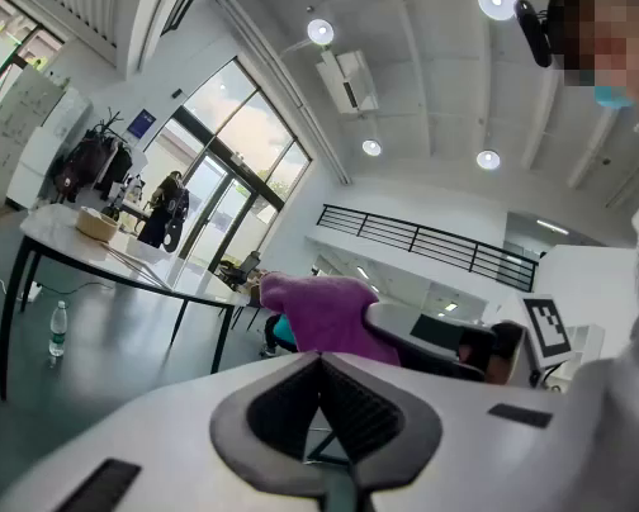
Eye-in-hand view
The depth at the surface at (261, 342) is 2.6 m.
The depth at the surface at (303, 104) is 4.1 m.
The depth at the surface at (416, 127) is 4.5 m.
The depth at the surface at (481, 306) is 4.1 m.
The depth at the surface at (448, 110) is 3.7 m.
The depth at the surface at (187, 171) is 3.3 m.
The surface at (471, 147) has a depth from the camera of 4.2 m.
